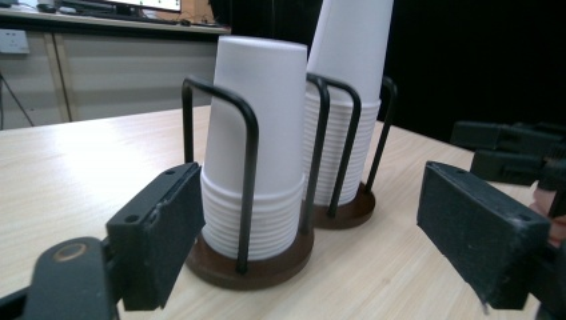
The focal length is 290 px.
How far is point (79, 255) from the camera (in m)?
0.059
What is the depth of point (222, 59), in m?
0.162
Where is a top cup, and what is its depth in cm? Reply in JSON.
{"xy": [346, 58], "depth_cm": 22.4}
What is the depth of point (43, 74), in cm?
122.8
